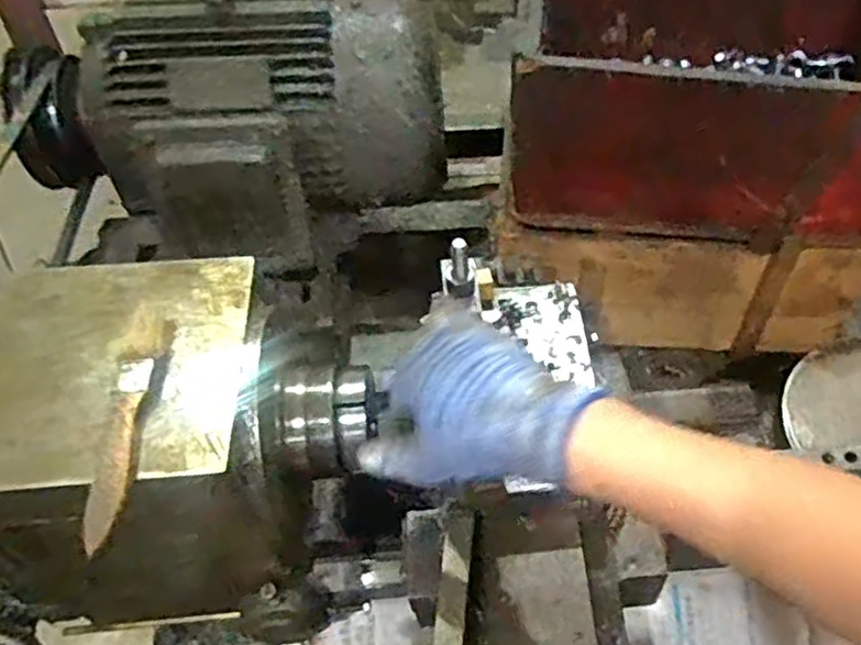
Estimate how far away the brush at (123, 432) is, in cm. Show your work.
Opposite edges: (155, 311), (96, 556)
True size across the line of sight ≈ 13.2 cm
Size in the image = √((155 − 96)² + (556 − 311)²) = 252 px
Focal length ≈ 760 px
Depth = focal length × true size / size in the image = 760 × 13.2 / 252 = 39.8 cm
